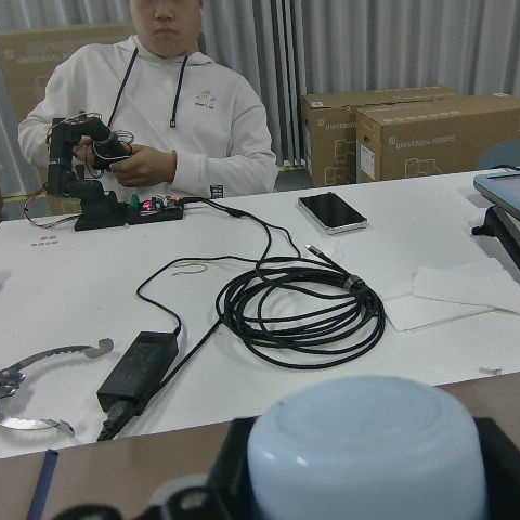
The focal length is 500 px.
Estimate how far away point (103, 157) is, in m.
1.04
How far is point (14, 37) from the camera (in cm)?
228.8
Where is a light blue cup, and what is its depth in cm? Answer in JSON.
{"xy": [367, 446], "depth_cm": 11.2}
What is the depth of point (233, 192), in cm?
125.6
